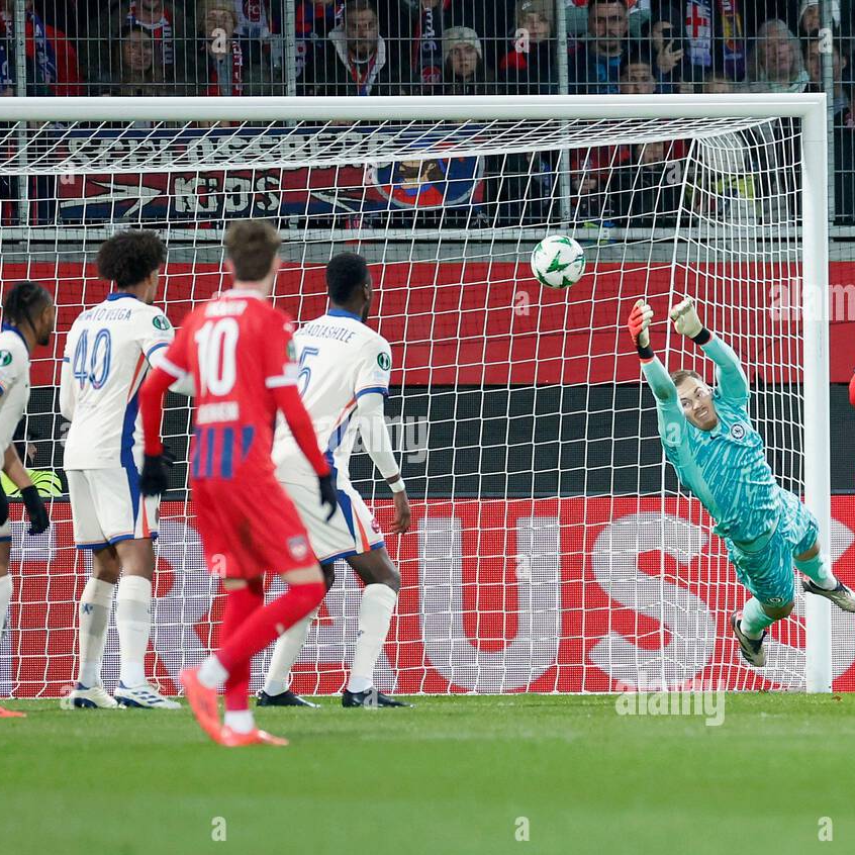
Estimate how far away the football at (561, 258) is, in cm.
822.7
